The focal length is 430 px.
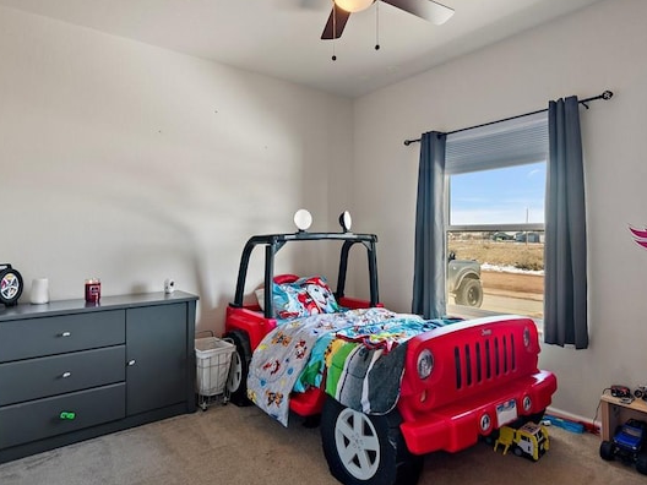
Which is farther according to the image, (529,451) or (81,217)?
(81,217)

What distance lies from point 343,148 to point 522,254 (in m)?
2.09

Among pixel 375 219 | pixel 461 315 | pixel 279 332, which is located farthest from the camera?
pixel 375 219

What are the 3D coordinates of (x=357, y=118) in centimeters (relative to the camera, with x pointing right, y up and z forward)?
(35, 129, 450)

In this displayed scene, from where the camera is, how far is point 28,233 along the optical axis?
113 inches

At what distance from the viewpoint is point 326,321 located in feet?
9.19

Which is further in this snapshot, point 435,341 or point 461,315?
point 461,315

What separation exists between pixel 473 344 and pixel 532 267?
1.27 meters

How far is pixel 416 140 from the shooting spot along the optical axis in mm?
3822

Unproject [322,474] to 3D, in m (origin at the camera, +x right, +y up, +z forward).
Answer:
(0.00, -1.20, 2.27)

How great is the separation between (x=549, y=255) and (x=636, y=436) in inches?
43.1

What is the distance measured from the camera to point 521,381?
2.37 metres

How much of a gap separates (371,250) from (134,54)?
2342 millimetres

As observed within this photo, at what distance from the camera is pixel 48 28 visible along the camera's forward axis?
9.58 feet

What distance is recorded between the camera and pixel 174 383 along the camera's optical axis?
3.00m

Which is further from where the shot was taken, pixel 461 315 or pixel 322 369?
pixel 461 315

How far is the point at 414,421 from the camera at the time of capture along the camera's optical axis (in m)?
1.91

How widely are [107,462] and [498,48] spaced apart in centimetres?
370

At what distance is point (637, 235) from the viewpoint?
251 cm

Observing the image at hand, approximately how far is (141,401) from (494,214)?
9.31 ft

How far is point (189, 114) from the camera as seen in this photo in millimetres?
3509

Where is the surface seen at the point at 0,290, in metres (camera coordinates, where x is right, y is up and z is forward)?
(-1.84, -0.28, 2.54)

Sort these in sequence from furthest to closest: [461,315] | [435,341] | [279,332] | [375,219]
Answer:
[375,219] → [461,315] → [279,332] → [435,341]
